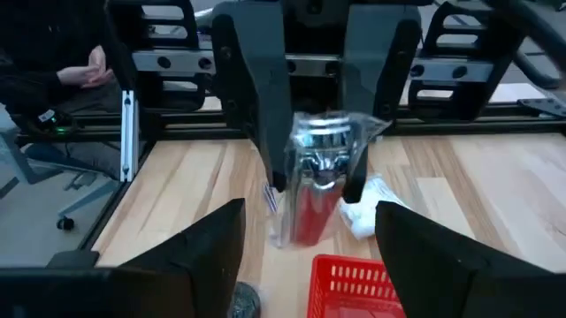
Question: Compute the lateral displacement of the red basket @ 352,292 from the center of the fingertips.
Answer: Right: 6.3 centimetres

Question: Robot, how far forward along the tool axis is the red basket from your fingertips?
Answer: 14.1 centimetres

Question: Where do I need to move, side to side and up and down, to be pointing at the white packet @ 356,212?
Answer: Right: 8.3 centimetres; down: 13.5 centimetres

Question: distance from camera to the white packet @ 356,212?
Answer: 36.6 centimetres

Question: How far do you have to raise or lower the gripper, in its own frame, to point straight at the red basket?
Answer: Down: 18.5 centimetres

